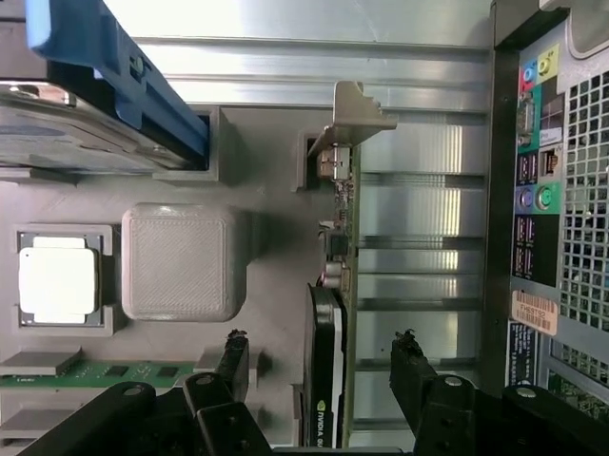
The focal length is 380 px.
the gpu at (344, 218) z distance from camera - 16.2 centimeters
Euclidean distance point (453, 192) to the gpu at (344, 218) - 10.9 centimeters
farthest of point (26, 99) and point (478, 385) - Point (478, 385)
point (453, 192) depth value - 23.7 centimeters
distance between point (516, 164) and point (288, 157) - 13.4 centimeters
